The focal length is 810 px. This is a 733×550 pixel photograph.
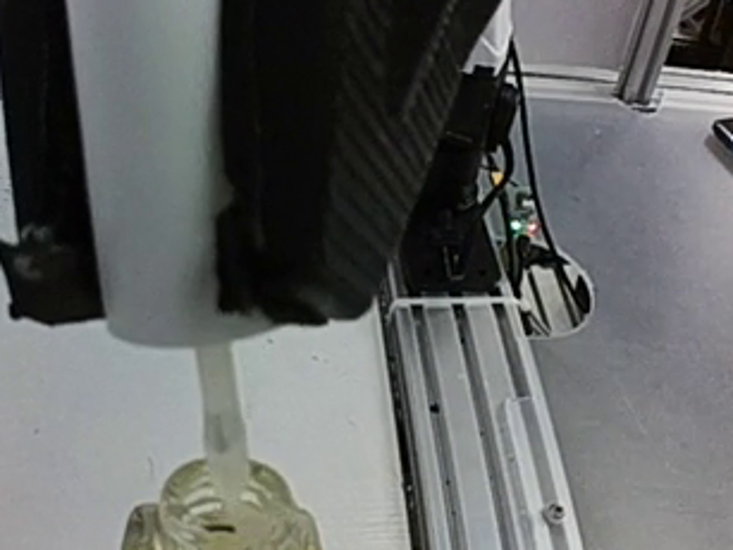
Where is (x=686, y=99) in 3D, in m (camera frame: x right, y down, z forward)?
(0.352, -0.181, 0.828)

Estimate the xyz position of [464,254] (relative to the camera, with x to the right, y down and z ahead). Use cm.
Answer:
(7.0, -1.4, 58.4)

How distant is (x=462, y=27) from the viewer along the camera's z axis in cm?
7.7

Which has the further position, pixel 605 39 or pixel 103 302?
pixel 605 39

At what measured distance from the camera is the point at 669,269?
63.4 centimetres

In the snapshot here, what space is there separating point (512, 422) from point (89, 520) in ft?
0.848

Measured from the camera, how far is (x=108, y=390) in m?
0.487

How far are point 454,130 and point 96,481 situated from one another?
322mm

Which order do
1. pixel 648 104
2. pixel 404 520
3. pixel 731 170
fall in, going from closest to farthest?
pixel 404 520 → pixel 731 170 → pixel 648 104

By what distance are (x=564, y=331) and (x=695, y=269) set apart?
0.502 feet

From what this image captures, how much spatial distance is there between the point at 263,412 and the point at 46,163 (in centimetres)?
44.8

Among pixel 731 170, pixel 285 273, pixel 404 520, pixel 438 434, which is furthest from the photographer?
pixel 731 170

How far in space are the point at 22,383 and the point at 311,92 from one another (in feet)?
1.589

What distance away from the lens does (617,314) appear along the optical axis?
0.589 m

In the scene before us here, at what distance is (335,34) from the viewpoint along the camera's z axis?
5.2 cm

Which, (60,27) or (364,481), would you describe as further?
(364,481)

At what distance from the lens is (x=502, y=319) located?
56.7 centimetres

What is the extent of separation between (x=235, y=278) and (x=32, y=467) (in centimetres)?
44.0

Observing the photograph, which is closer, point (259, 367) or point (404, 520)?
point (404, 520)

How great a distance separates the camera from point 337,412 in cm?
50.5

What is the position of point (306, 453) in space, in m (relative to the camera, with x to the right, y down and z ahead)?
(-0.034, 0.106, 0.479)

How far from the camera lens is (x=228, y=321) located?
0.058 m

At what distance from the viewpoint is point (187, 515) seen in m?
0.079
